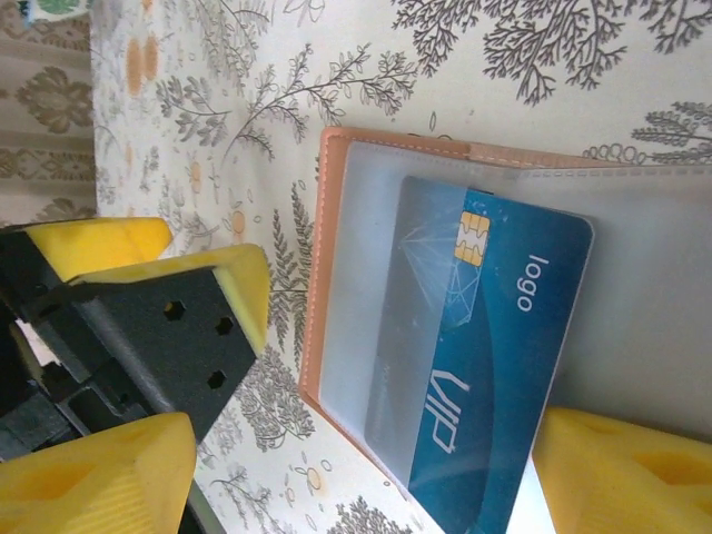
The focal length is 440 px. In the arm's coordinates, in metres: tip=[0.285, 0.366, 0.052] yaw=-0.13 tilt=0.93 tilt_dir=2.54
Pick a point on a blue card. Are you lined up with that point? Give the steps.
Blue card: at (490, 356)
Going straight down, the gripper lands at: (435, 404)
Offset right in the image ~ 0.016 m
Offset up in the image ~ 0.015 m
Image right, in the arm's axes = (cos(yaw), sin(yaw)) = (cos(-0.13), sin(-0.13)) = (0.992, -0.130)
Image up, in the arm's axes = (-sin(yaw), cos(yaw)) = (0.130, 0.992)
Move = offset right * image right + offset up * image up = 0.016 * (0.992, -0.130) + 0.015 * (0.130, 0.992) = (0.018, 0.013) m
Goal = tip + move = (0.285, 0.366) + (0.018, 0.013) = (0.303, 0.379) m
Distance to move = sqrt(0.018**2 + 0.013**2) = 0.022 m
Lined up (within 0.02 m)? 0.022 >= 0.02, so no
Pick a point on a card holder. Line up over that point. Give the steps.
Card holder: at (323, 278)
Going straight down, the gripper lands at: (435, 404)
Offset right in the image ~ -0.058 m
Offset up in the image ~ 0.028 m
Image right, in the arm's axes = (cos(yaw), sin(yaw)) = (cos(-0.13), sin(-0.13)) = (0.992, -0.130)
Image up, in the arm's axes = (-sin(yaw), cos(yaw)) = (0.130, 0.992)
Move = offset right * image right + offset up * image up = -0.058 * (0.992, -0.130) + 0.028 * (0.130, 0.992) = (-0.054, 0.035) m
Goal = tip + move = (0.285, 0.366) + (-0.054, 0.035) = (0.231, 0.401) m
Distance to move = sqrt((-0.054)**2 + 0.035**2) = 0.064 m
Lined up to begin with (within 0.02 m)? 0.064 >= 0.02, so no
